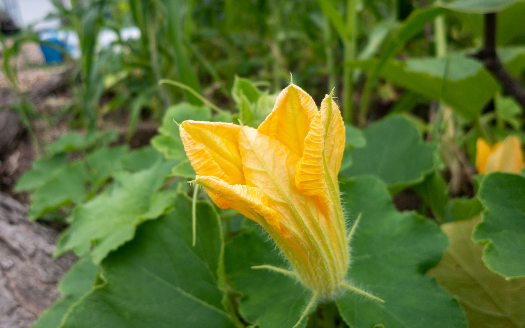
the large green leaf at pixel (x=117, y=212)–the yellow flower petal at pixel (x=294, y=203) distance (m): 0.15
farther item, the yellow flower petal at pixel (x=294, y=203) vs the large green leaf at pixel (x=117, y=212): large green leaf
